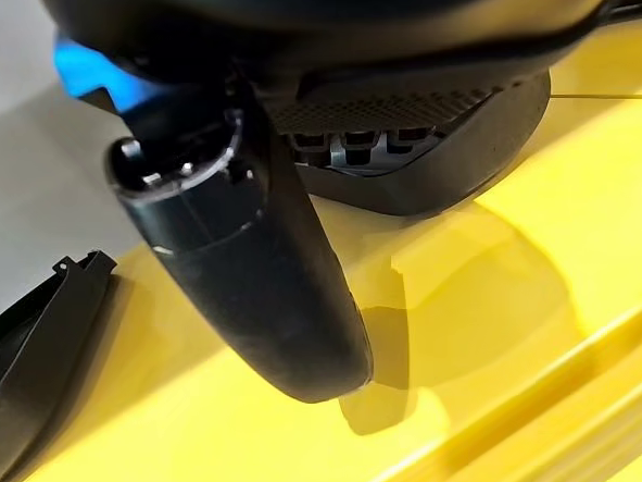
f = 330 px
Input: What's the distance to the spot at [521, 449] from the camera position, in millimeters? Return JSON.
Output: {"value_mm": 92}
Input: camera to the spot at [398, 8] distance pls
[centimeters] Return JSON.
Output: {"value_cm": 4.6}
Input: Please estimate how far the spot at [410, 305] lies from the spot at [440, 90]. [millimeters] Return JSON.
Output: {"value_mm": 101}
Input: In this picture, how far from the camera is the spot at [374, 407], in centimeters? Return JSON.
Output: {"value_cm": 11.4}
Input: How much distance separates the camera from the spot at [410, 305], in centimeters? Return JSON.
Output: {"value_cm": 14.5}
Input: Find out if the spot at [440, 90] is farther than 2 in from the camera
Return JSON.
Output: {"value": true}
